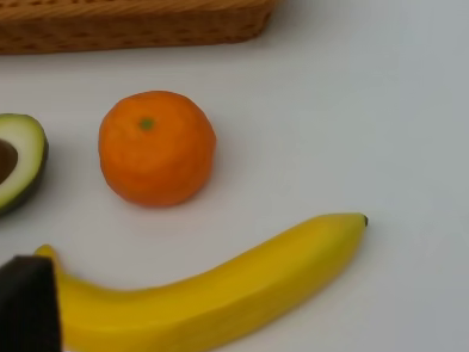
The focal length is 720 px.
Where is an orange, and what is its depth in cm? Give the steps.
Position in the image: (158, 139)
Edges: (99, 148), (214, 148)
Size in the image = 214 − 99 = 115 px
Real size ≈ 6.9 cm
Distance from the camera = focal length × real size ÷ size in the image = 720 × 6.9 ÷ 115 = 43.2 cm
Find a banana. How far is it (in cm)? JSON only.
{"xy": [178, 320], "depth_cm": 37.1}
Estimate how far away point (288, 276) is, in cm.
38.8
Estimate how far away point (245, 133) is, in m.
0.502
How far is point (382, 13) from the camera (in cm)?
58.6
